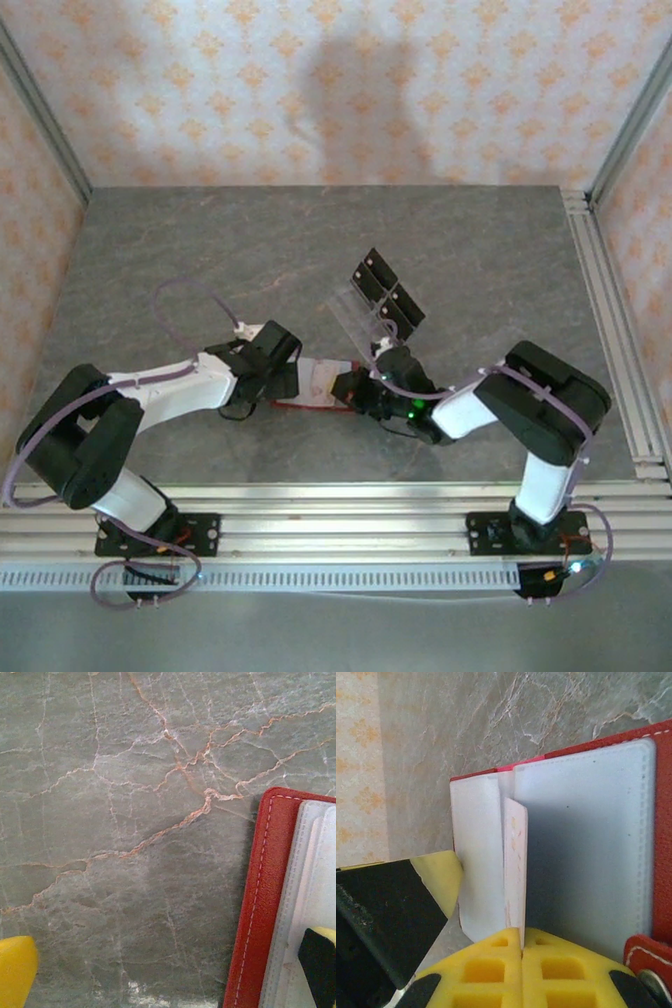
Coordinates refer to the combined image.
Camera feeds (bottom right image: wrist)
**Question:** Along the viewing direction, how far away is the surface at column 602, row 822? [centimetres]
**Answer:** Estimated at 7.4 cm.

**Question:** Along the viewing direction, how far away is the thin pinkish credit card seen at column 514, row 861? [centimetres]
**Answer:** Estimated at 8.9 cm.

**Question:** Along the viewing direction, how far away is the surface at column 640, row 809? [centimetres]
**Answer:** Estimated at 6.3 cm.

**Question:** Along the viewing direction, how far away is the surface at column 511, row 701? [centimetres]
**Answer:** Estimated at 12.5 cm.

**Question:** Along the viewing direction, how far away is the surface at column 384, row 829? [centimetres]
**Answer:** Estimated at 61.9 cm.

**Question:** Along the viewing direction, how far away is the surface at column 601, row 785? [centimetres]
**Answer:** Estimated at 7.3 cm.

